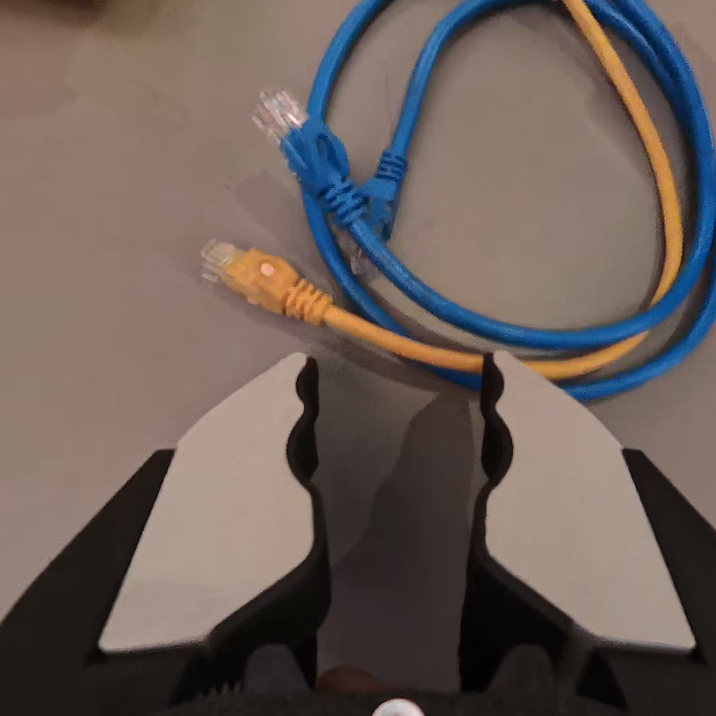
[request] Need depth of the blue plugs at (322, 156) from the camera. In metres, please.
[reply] 0.140 metres.
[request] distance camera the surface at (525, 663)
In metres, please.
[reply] 0.053 metres.
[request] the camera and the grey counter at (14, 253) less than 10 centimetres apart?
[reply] No.
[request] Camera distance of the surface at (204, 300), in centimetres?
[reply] 15.8 centimetres.
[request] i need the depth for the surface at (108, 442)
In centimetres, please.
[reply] 14.7 centimetres.
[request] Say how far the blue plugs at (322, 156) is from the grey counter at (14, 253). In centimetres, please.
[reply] 9.6 centimetres.
